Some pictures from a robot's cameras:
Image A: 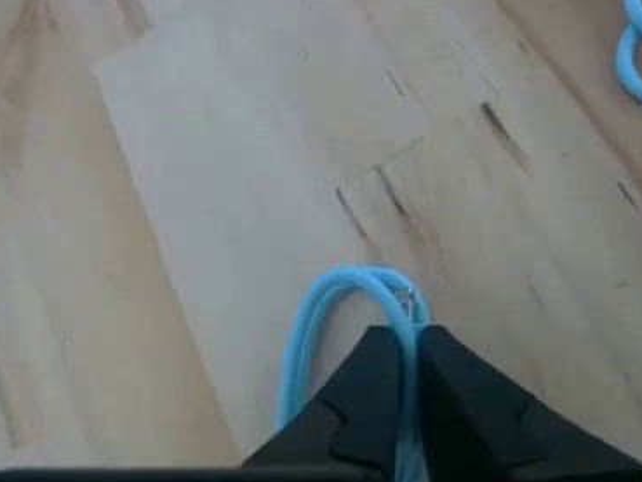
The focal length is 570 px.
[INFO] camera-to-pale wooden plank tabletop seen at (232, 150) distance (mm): 110
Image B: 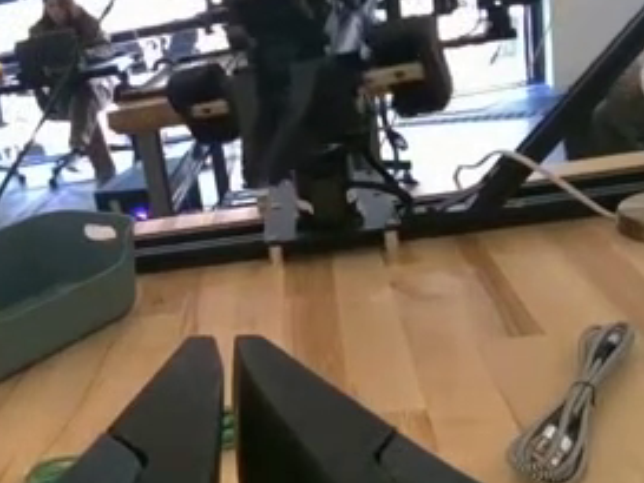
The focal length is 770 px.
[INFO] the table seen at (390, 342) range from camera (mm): 562
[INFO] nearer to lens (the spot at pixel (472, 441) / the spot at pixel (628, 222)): spot at pixel (472, 441)
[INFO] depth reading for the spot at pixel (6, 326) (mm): 547
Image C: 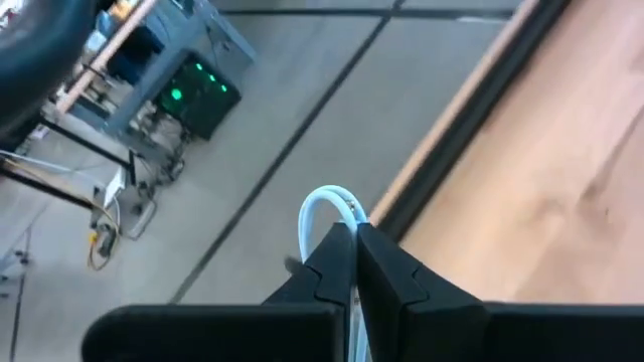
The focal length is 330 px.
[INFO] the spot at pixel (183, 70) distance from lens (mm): 2402
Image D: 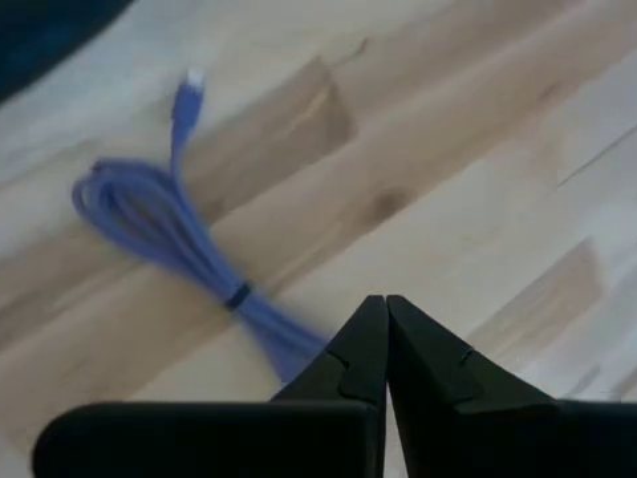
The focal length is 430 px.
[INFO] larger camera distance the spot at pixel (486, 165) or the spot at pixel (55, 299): spot at pixel (486, 165)
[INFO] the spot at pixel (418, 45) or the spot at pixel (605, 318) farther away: spot at pixel (605, 318)
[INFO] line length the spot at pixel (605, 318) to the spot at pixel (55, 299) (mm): 331
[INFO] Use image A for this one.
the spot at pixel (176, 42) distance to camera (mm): 119
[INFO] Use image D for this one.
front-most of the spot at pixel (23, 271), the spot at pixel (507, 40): spot at pixel (23, 271)
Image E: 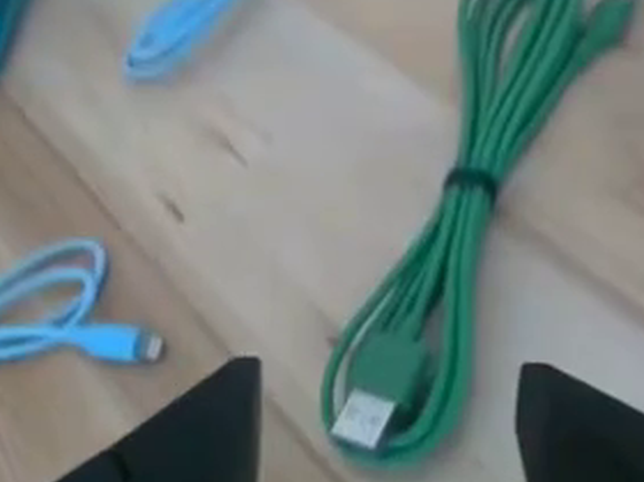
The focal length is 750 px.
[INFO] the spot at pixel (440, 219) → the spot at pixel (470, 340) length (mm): 36
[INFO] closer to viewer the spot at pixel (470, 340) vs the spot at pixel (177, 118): spot at pixel (470, 340)
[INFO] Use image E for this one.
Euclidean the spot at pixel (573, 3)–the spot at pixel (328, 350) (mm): 124
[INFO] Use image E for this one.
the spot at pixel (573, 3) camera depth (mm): 221
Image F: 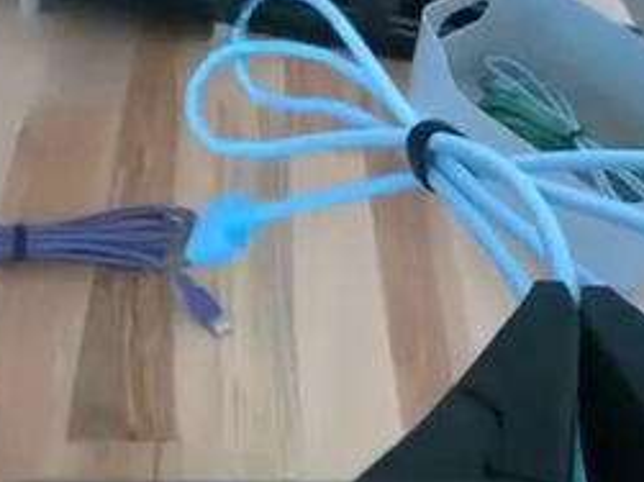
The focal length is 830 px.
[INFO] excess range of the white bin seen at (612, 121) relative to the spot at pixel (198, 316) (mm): 148
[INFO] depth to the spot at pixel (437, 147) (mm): 139
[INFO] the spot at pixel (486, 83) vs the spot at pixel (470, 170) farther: spot at pixel (486, 83)
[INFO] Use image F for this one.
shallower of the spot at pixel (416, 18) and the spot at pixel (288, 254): spot at pixel (288, 254)
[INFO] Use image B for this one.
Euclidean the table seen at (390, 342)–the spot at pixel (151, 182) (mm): 1669
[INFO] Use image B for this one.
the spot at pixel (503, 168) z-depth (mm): 747
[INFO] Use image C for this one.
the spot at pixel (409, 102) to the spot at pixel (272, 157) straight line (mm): 900
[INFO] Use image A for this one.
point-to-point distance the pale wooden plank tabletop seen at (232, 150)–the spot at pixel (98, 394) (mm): 52
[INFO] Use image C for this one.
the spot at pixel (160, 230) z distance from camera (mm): 2419
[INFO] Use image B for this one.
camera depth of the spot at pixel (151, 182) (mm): 2127
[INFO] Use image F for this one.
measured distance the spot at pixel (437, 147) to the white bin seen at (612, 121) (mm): 438
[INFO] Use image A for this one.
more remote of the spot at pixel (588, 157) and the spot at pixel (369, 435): spot at pixel (588, 157)
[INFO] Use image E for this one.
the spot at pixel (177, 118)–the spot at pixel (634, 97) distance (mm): 144
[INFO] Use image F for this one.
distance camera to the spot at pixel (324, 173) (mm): 473
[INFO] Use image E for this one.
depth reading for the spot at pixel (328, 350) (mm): 202
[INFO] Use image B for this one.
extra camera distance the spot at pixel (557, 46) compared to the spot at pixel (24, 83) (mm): 923
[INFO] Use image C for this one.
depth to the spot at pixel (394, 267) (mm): 74
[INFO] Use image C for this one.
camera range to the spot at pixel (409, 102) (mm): 1594
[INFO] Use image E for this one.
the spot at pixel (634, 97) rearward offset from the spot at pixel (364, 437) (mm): 33
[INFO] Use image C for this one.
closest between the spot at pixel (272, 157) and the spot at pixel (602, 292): spot at pixel (602, 292)
